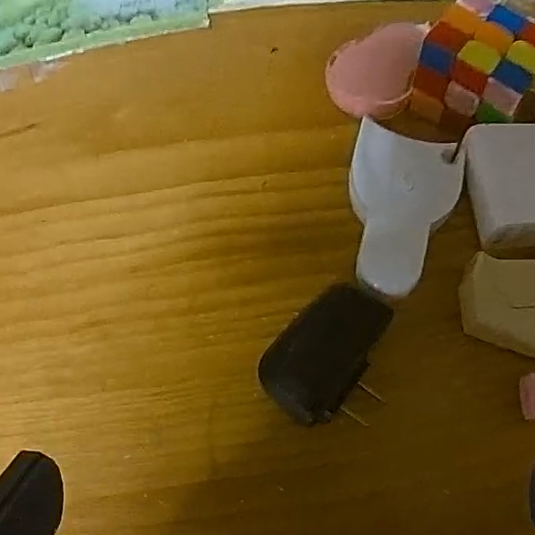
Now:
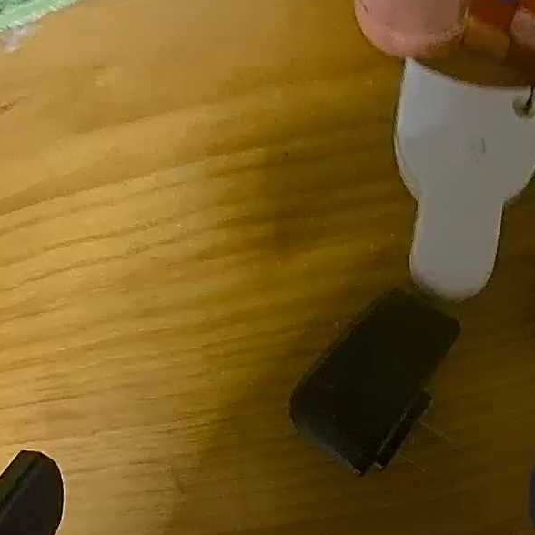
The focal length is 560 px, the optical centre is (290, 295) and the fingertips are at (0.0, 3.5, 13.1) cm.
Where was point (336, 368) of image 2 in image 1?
[296, 337]
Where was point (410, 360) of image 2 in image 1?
[354, 337]
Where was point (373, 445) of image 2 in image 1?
[324, 395]
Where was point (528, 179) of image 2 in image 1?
[450, 209]
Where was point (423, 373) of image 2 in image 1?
[364, 346]
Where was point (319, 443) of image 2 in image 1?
[281, 395]
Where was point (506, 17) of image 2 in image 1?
[441, 88]
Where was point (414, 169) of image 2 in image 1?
[363, 199]
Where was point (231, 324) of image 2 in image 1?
[212, 310]
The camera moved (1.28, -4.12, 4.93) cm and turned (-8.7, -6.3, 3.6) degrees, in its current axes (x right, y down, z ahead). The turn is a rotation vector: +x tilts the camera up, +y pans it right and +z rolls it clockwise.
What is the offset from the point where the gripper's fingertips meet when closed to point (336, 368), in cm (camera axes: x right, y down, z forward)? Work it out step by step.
Same point in image 1: (296, 337)
Lens distortion: small
With the camera's turn undone = (296, 337) rotated by (8.7, 6.3, -3.6) degrees = (358, 249)
Disparity in y = 249 - 368 = -119 px
Pixels from centre = 249 - 295 = -46 px
Depth = (focal length · move down - pixels from centre · move ahead) / disparity = (560 · (-4.12) - (-46) · 4.93) / (-119) = (-2307.2 - (-226.78)) / (-119) = -2080.42 / (-119) = 17.5 cm
Right of the camera = (x - centre x) · depth / focal length = (336 - 290) · 17.5 / 560 = 1.4 cm
Down from the camera = (y - centre y) · depth / focal length = (368 - 295) · 17.5 / 560 = 2.3 cm
From the fingertips = (right, down, depth) - fingertips = (1.4, 2.3, 17.5) - (0.0, 3.5, 13.1) = (1.4, -1.2, 4.4) cm
Between the fingers? no
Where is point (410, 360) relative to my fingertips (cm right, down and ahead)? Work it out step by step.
Same point in image 1: (354, 337)
Lens distortion: small
With the camera's turn undone = (354, 337) rotated by (8.7, 6.3, -3.6) degrees = (417, 246)
Disparity in y = 246 - 360 = -114 px
Pixels from centre = 246 - 295 = -49 px
Depth = (focal length · move down - pixels from centre · move ahead) / disparity = (560 · (-4.12) - (-49) · 4.93) / (-114) = (-2307.2 - (-241.57)) / (-114) = -2065.63 / (-114) = 18.1 cm
Right of the camera = (x - centre x) · depth / focal length = (410 - 290) · 18.1 / 560 = 3.9 cm
Down from the camera = (y - centre y) · depth / focal length = (360 - 295) · 18.1 / 560 = 2.1 cm
From the fingertips = (right, down, depth) - fingertips = (3.9, 2.1, 18.1) - (0.0, 3.5, 13.1) = (3.9, -1.4, 5.0) cm
Between the fingers? no
